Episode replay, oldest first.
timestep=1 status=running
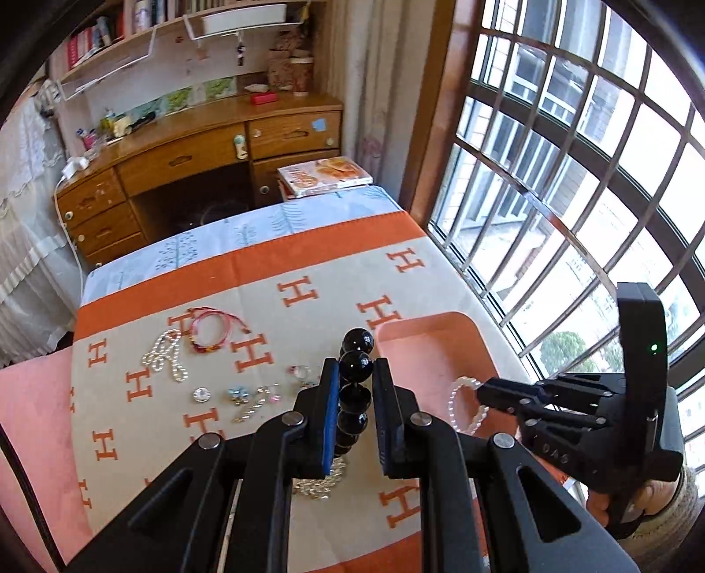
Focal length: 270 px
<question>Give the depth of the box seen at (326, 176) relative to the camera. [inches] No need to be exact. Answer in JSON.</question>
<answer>{"answer_in": 29}</answer>
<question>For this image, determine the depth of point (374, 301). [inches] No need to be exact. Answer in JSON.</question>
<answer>{"answer_in": 15}</answer>
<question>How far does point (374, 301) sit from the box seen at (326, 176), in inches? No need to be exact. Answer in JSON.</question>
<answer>{"answer_in": 21}</answer>
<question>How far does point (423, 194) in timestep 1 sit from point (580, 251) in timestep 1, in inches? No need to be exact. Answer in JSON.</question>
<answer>{"answer_in": 23}</answer>
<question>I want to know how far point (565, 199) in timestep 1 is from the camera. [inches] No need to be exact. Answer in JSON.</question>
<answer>{"answer_in": 17}</answer>
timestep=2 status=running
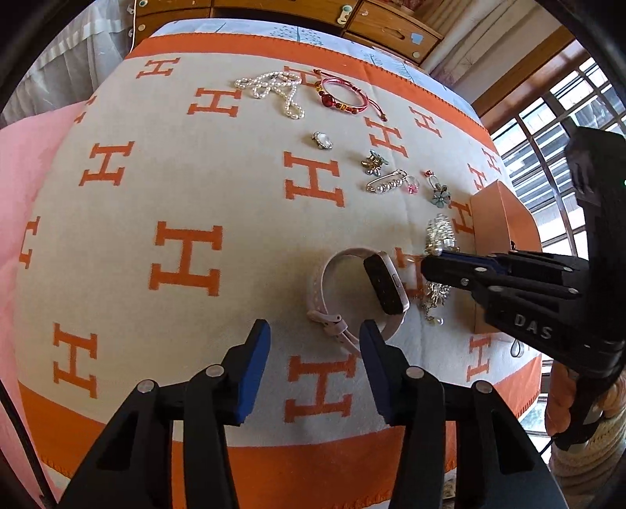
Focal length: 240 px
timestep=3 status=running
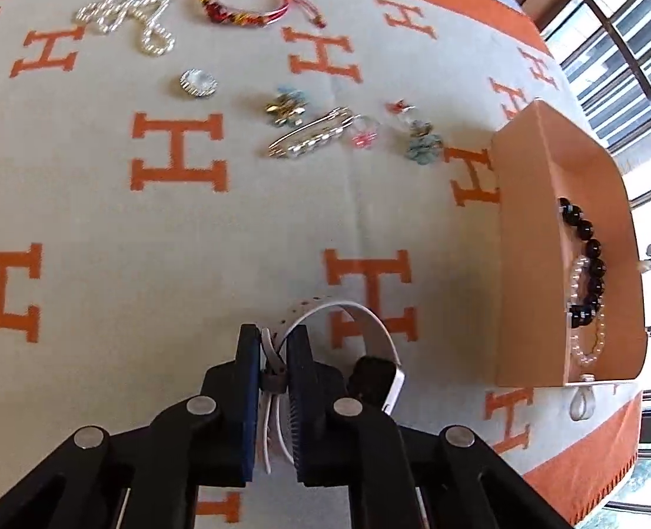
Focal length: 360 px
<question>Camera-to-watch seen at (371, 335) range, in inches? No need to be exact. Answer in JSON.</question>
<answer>{"answer_in": 6}</answer>
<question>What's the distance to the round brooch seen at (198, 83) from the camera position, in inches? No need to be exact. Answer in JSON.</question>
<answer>{"answer_in": 7}</answer>
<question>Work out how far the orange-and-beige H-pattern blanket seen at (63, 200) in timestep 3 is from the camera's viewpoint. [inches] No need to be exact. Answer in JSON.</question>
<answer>{"answer_in": 5}</answer>
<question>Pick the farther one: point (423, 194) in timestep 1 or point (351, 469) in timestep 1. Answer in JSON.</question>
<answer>{"answer": "point (423, 194) in timestep 1"}</answer>
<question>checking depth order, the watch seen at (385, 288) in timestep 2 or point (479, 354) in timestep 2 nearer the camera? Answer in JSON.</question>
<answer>{"answer": "watch seen at (385, 288) in timestep 2"}</answer>
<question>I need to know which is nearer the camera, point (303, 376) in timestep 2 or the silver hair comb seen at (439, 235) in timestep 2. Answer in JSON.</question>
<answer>{"answer": "point (303, 376) in timestep 2"}</answer>
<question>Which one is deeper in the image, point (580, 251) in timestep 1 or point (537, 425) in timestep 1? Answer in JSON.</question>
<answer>{"answer": "point (580, 251) in timestep 1"}</answer>
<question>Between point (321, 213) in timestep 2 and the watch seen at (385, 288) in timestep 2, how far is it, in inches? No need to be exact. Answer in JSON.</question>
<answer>{"answer_in": 3}</answer>
